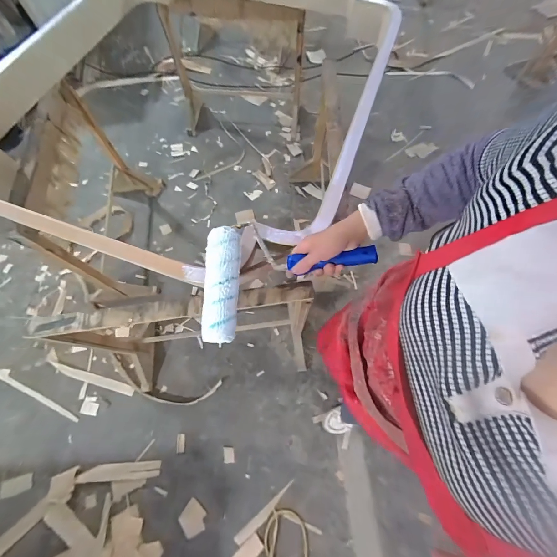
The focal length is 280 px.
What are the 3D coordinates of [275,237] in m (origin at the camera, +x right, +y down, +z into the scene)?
(-0.008, -0.099, 0.652)

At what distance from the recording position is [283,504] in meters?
1.201

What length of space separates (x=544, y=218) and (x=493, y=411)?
14.7cm

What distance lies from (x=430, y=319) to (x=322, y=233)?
0.260m

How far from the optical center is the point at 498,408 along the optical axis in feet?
0.719

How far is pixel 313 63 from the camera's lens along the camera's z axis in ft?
7.281

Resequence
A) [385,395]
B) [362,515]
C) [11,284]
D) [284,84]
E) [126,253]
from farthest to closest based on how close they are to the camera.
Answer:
[284,84]
[11,284]
[362,515]
[126,253]
[385,395]

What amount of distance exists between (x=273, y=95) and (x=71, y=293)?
6.144ft

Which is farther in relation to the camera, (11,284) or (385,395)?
(11,284)

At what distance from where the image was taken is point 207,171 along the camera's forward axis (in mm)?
1818

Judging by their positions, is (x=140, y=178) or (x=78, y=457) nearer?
(x=78, y=457)

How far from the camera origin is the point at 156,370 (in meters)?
1.345

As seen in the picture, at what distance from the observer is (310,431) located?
4.191ft

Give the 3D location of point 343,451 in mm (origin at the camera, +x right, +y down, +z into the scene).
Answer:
(281, 744, 1238)

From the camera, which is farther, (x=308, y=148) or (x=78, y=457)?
(x=308, y=148)

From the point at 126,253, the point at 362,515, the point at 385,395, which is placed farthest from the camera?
the point at 362,515

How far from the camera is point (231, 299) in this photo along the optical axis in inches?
21.72

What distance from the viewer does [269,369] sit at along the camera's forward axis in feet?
4.461

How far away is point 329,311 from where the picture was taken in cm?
147.3

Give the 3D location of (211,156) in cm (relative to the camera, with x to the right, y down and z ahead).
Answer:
(-45.5, -82.3, 181.4)

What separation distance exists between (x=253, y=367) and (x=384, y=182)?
4.619 feet

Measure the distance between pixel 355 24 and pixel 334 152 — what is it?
605mm

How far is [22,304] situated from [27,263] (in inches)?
9.47
